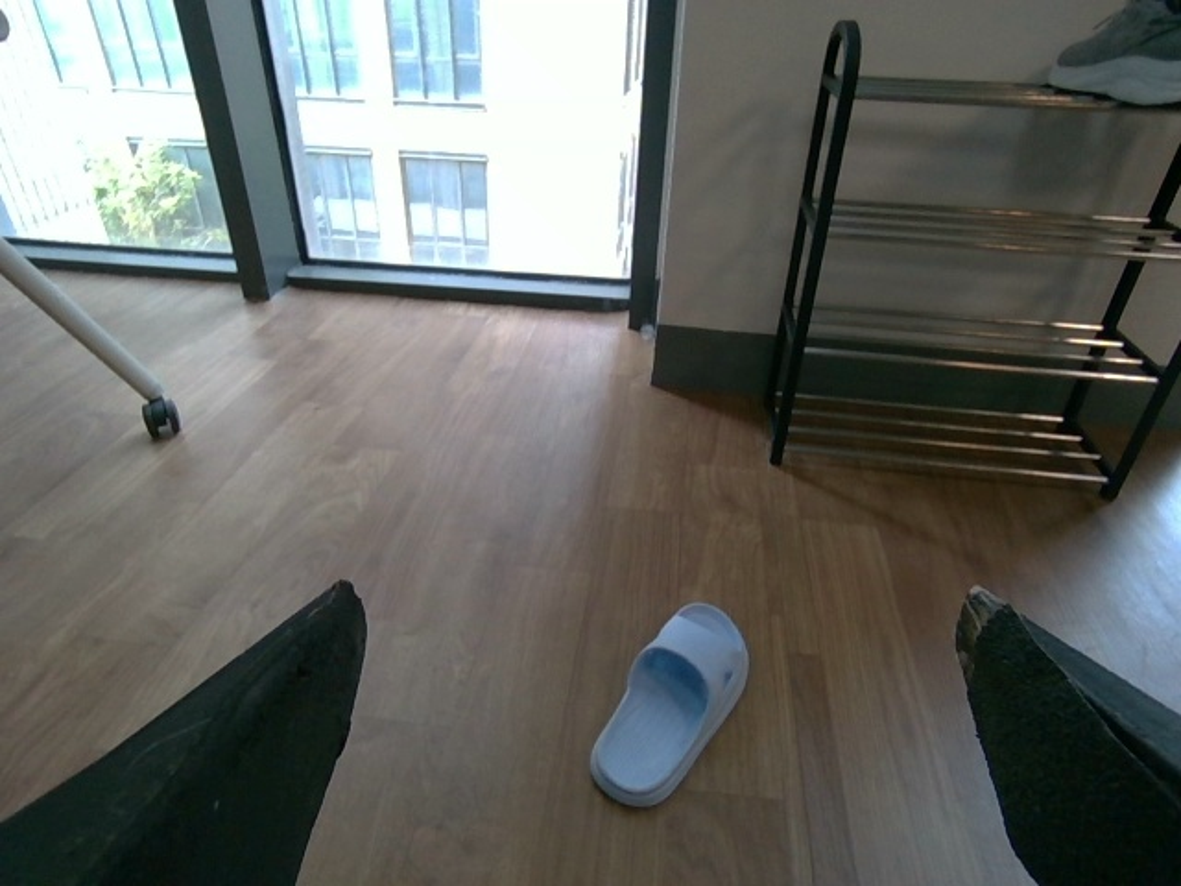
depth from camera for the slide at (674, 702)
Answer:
66 centimeters
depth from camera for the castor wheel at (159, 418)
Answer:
109 centimeters
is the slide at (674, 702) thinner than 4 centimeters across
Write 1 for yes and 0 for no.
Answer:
0
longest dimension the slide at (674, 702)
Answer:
20 centimeters
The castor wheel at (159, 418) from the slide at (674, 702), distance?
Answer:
88 centimeters
